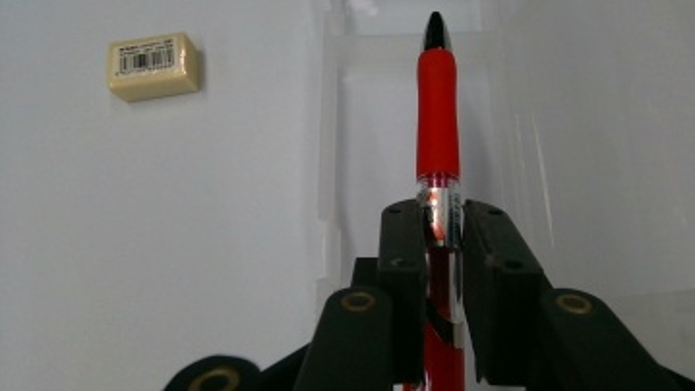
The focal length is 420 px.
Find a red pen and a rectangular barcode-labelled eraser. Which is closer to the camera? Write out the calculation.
Red pen: at (436, 148), depth ~ 9.6 cm
Rectangular barcode-labelled eraser: at (151, 62), depth ~ 17.3 cm
Comparison: 9.6 < 17.3
Closer to the camera: red pen
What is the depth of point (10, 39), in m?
0.194
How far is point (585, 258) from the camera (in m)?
0.160
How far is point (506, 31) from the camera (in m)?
0.190
